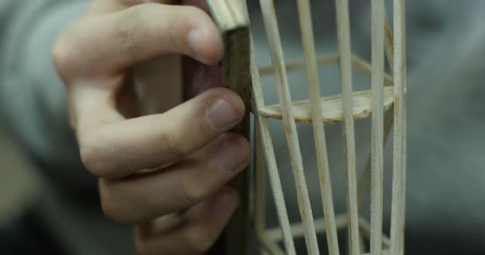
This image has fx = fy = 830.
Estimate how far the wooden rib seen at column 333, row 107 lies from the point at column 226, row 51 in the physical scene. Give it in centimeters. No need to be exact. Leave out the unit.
5

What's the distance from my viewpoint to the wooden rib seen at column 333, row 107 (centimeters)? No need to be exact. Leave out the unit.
29

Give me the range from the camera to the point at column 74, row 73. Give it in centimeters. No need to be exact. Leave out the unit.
35

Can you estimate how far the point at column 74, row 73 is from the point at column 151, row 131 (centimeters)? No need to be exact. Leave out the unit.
6

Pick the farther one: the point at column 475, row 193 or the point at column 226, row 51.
point at column 475, row 193

